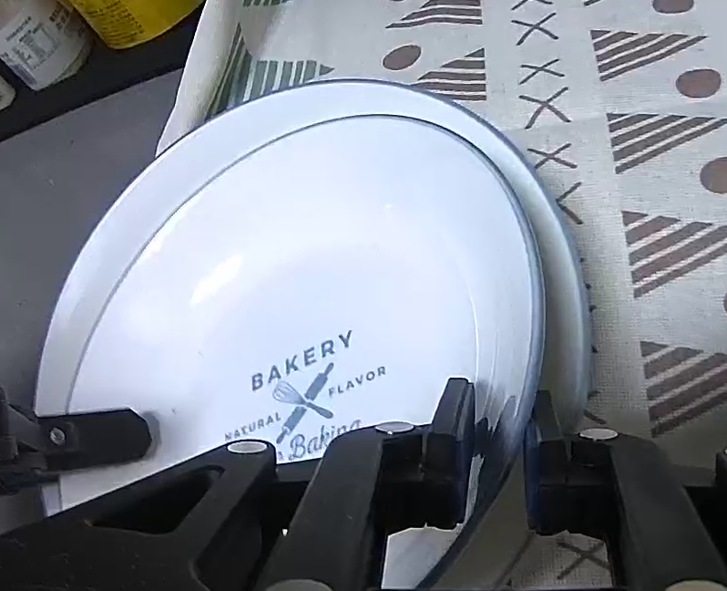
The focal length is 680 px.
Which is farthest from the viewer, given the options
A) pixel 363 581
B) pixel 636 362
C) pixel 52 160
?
pixel 52 160

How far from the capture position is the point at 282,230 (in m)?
0.222

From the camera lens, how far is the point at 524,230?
162 mm

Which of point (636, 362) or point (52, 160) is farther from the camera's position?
point (52, 160)

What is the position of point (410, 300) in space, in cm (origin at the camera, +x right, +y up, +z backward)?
(1.3, -0.1, -19.4)

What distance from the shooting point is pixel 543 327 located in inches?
5.84

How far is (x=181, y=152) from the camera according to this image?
23.2cm

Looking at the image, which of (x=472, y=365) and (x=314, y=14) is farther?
(x=314, y=14)

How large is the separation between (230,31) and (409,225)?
18.0 cm

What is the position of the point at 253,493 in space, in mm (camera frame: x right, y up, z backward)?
(-15, -26, -87)

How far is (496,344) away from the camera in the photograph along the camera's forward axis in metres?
0.165

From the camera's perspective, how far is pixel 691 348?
198 millimetres

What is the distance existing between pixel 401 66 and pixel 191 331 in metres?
0.153

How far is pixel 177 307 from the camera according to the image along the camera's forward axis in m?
0.232

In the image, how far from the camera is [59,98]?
1.314 feet

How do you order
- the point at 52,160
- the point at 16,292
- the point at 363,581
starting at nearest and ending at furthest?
the point at 363,581 → the point at 16,292 → the point at 52,160

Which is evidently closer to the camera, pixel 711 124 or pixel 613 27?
pixel 711 124

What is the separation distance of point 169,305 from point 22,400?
15.7 centimetres

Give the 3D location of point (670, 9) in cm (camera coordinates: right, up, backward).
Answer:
(12.8, 12.2, -24.9)

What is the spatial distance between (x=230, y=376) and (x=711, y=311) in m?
0.158

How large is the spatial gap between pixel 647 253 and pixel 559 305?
0.253 feet

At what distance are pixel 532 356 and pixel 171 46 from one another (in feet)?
0.976

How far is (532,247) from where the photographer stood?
0.159m
